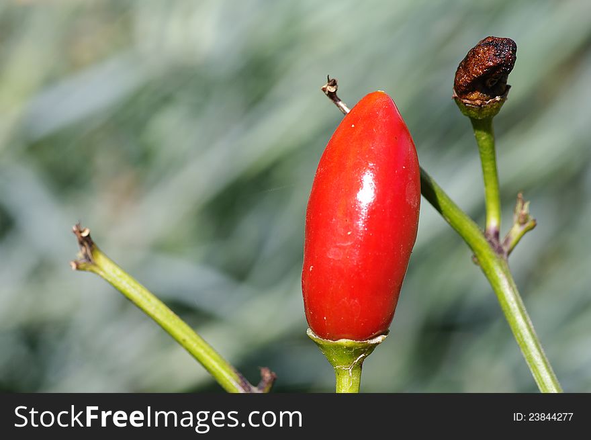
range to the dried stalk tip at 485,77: 11.3 centimeters
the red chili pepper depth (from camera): 10.3 centimeters
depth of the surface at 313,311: 10.7 centimeters
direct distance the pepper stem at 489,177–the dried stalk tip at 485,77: 1.4 centimeters
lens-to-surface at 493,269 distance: 12.1 centimeters
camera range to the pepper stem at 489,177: 12.4 centimeters
